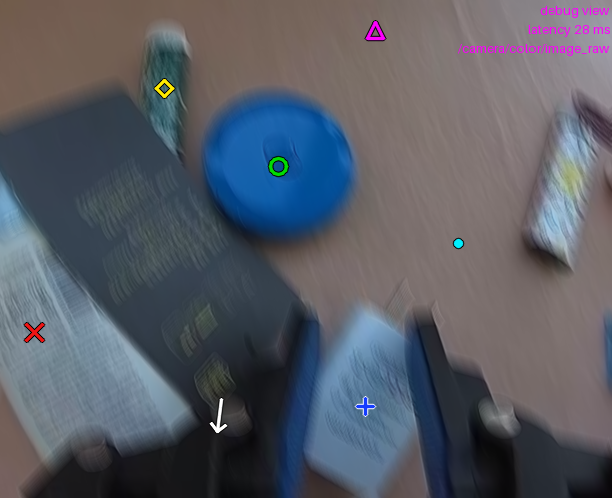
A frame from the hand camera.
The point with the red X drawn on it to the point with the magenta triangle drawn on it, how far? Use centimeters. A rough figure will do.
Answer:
Around 18 centimeters
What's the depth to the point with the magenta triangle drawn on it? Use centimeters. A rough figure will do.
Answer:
Around 19 centimeters
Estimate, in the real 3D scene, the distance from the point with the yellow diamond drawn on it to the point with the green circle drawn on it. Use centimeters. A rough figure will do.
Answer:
Around 5 centimeters
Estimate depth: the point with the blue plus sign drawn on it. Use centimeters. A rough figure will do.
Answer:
Around 12 centimeters
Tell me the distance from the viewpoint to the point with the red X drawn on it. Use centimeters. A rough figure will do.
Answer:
Around 11 centimeters
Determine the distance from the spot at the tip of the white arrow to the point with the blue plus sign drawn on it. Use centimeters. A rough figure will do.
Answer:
Around 6 centimeters
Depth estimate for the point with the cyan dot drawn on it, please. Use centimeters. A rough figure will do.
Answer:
Around 17 centimeters
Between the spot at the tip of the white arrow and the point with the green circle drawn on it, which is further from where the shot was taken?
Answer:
The point with the green circle drawn on it
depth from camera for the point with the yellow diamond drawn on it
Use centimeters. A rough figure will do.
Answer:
Around 14 centimeters
